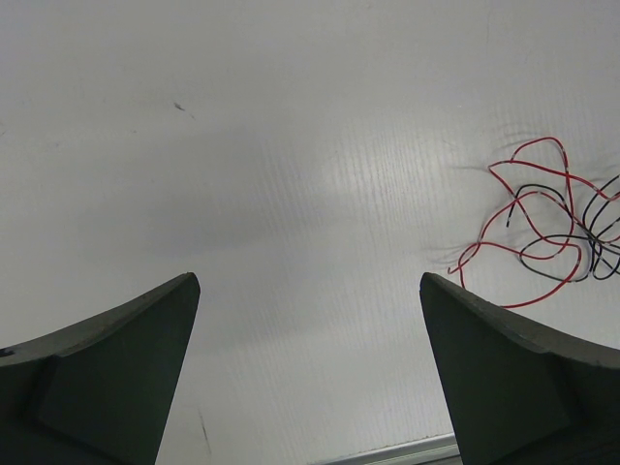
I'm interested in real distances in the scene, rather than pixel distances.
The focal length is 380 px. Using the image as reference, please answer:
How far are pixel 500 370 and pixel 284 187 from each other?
18.7 cm

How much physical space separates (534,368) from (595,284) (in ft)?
0.821

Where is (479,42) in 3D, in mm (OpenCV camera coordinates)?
(116, -131, 230)

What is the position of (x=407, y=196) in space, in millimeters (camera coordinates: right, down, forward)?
(72, -34, 248)

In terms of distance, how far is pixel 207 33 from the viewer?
0.760ft

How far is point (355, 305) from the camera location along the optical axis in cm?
26.2

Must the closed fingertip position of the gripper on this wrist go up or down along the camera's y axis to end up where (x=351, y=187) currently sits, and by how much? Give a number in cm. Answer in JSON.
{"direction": "up", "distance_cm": 5.6}

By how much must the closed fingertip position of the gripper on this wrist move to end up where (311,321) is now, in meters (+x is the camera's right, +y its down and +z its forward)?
(0.010, 0.036, 0.115)

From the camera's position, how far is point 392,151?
24.3cm

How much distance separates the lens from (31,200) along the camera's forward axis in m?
0.251

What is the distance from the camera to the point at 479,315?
0.311 ft

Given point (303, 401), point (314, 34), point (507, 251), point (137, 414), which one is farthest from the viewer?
point (303, 401)

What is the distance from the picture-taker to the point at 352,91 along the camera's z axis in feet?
0.777

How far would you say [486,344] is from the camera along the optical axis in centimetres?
9.0

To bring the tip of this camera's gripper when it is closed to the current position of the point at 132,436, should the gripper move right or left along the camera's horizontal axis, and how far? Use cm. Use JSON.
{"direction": "left", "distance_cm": 4.1}

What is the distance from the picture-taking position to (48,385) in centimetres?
6.6

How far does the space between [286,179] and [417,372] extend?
0.557 ft

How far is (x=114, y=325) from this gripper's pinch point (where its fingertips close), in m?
0.073

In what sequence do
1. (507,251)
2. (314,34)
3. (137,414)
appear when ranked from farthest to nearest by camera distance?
(507,251) > (314,34) > (137,414)

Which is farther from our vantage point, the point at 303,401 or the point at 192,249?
the point at 303,401

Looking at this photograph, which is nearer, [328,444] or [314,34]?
[314,34]

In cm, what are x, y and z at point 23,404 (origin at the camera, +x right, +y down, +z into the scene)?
(-4.5, 2.6, 6.1)

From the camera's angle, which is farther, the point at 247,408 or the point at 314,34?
the point at 247,408

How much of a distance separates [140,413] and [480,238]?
23.3 cm

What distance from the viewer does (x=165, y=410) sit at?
116mm

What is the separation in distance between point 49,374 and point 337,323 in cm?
21.4

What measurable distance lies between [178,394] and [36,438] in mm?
231
